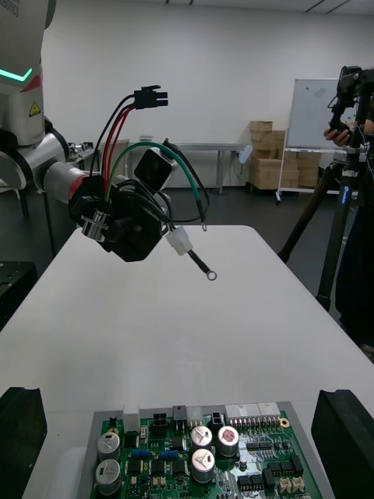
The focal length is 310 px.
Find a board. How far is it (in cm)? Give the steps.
Location: (309, 115)
Endpoints: (310, 148), (313, 79)
Apparent size = √((313 - 310)² + (148 - 79)²) = 69 px
Physical size ≈ 87.7 cm
Distance = focal length · physical size / apparent size = 310 · 87.7 / 69 = 394.0 cm
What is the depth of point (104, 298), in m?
0.76
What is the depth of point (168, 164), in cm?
37.5
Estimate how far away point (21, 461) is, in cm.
8.4
